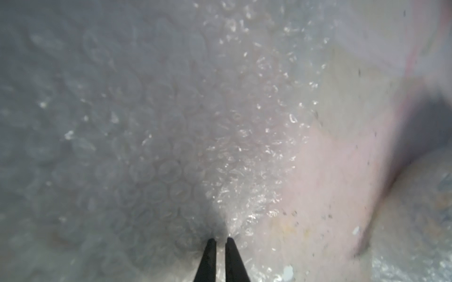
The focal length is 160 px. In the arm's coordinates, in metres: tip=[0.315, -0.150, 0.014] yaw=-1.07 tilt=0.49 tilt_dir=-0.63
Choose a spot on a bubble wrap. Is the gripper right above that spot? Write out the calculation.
Bubble wrap: pixel (157, 99)
Spot straight below the gripper: (221, 238)
Offset right in the picture ~ -0.028 m
Offset up in the picture ~ 0.076 m
Picture right, in the arm's axes = (cos(yaw), sin(yaw)) = (cos(-1.07), sin(-1.07)) = (0.480, -0.877)
Picture up, in the arm's axes = (-sin(yaw), cos(yaw)) = (0.877, 0.480)
Move = offset right * picture right + offset up * picture up = -0.028 * (0.480, -0.877) + 0.076 * (0.877, 0.480) = (0.053, 0.061) m
New position = tip + move = (0.315, -0.150) + (0.053, 0.061) = (0.368, -0.089) m
Length of the move = sqrt(0.053**2 + 0.061**2) = 0.081 m
Lined up (within 0.02 m)? 0.081 >= 0.02, so no
